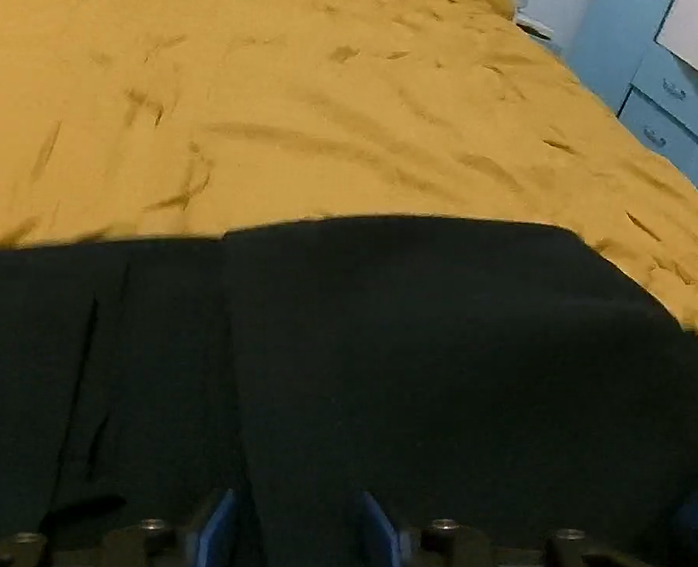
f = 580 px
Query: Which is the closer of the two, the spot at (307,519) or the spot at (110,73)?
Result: the spot at (307,519)
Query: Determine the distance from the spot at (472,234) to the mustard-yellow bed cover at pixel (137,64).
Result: 0.299 metres
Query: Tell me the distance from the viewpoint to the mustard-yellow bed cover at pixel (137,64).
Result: 0.410 metres
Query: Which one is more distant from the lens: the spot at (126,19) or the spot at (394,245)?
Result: the spot at (126,19)
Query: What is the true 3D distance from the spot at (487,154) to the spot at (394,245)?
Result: 0.220 metres
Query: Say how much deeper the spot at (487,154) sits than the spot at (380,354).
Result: 0.239 metres
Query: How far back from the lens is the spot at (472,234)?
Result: 0.272 metres
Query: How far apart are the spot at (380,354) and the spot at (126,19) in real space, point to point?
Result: 0.478 metres
